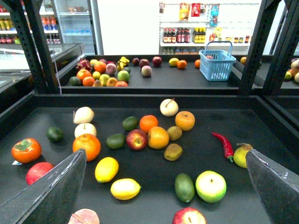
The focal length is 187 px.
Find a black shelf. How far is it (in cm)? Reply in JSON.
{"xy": [276, 133], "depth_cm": 79.7}
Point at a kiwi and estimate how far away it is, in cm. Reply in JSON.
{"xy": [173, 152], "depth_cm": 65.9}
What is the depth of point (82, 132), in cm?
71.9
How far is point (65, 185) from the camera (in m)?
0.079
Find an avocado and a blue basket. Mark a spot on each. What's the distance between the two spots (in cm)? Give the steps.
Avocado: at (184, 186), depth ≈ 53.1 cm
Blue basket: at (217, 62), depth ≈ 126.3 cm
Difference across the image ≈ 66.9 cm
Depth difference = 126.3 − 53.1 = 73.2 cm
Straight-line distance = √(difference across the image² + depth difference²) = √(66.9² + 73.2²) = 99.2 cm
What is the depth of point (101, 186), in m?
0.580
